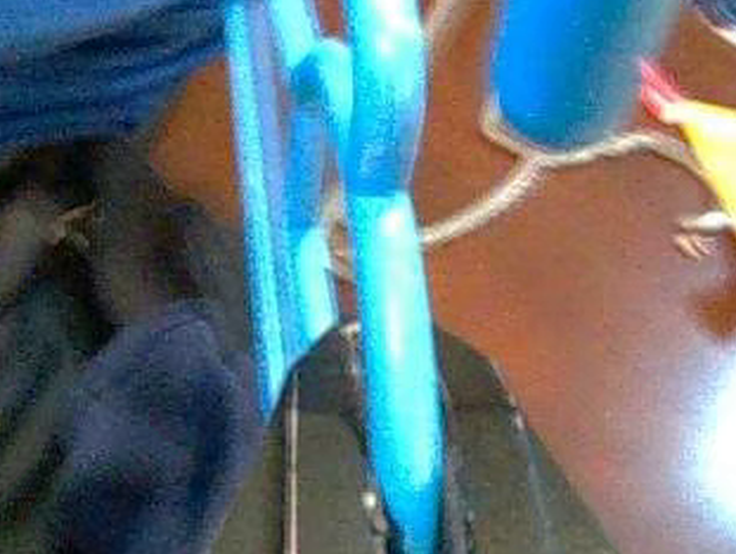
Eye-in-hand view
Q: camera distance: the surface at (62, 313) less than the surface at (647, 372)?
A: Yes
Q: The surface at (732, 143) vs the surface at (562, 24), which is nearer the lens?
A: The surface at (562, 24)
Q: How far is the surface at (441, 538) from me, looking through this camera?
A: 7.7 centimetres
Q: So how far away from us is the surface at (412, 361) in this picture?
A: 8.1 centimetres
